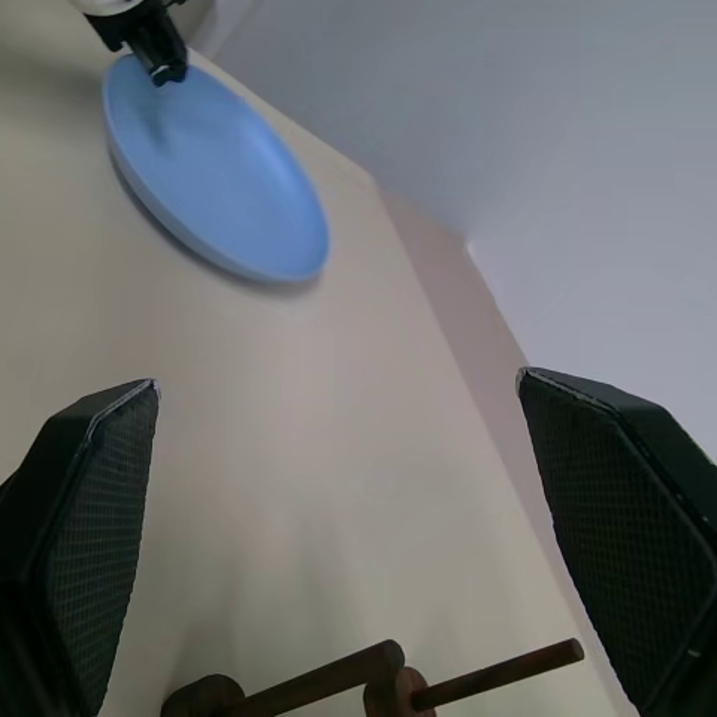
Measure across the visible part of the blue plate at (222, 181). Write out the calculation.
Physical size ≈ 18.2 cm
Edges: (110, 69), (315, 273)
Size in pixels = sqrt((315 - 110)^2 + (273 - 69)^2) = 289 px
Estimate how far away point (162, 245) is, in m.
0.340
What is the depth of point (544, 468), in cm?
9.4
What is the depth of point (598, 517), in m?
0.076
